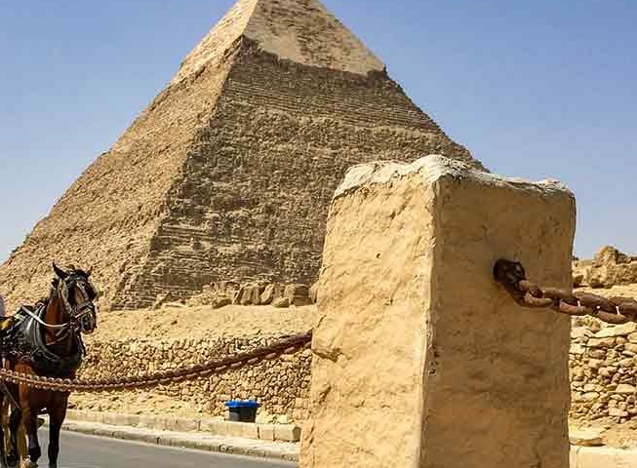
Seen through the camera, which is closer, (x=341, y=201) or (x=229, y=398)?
(x=341, y=201)

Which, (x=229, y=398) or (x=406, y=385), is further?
(x=229, y=398)

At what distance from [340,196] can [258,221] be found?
69584 millimetres

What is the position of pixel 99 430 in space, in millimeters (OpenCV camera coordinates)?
(-3121, 2795, 15368)

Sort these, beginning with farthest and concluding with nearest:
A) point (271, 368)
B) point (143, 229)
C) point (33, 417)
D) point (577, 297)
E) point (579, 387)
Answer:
point (143, 229) → point (271, 368) → point (579, 387) → point (33, 417) → point (577, 297)

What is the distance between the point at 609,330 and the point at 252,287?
17381mm

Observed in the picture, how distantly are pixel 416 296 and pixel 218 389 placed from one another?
1744cm

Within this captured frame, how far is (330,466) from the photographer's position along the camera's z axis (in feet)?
8.27

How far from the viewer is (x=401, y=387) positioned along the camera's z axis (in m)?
2.30

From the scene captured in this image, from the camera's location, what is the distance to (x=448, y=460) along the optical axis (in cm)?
225

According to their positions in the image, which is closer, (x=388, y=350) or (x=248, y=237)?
(x=388, y=350)

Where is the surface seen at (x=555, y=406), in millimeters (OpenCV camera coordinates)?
(533, 387, 2431)

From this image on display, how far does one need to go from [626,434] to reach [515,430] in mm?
8672

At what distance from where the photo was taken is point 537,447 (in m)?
2.40

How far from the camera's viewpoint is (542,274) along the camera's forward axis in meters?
2.47

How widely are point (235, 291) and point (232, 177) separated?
43.8 meters

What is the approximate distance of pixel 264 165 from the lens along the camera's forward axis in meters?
78.2

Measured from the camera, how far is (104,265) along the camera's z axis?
6853 centimetres

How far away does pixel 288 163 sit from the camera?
79.4m

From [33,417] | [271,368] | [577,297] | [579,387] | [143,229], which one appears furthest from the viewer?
[143,229]

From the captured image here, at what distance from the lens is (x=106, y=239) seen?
74893mm

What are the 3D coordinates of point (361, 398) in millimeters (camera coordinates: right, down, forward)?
(97, 372, 2447)

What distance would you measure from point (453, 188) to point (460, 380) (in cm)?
41
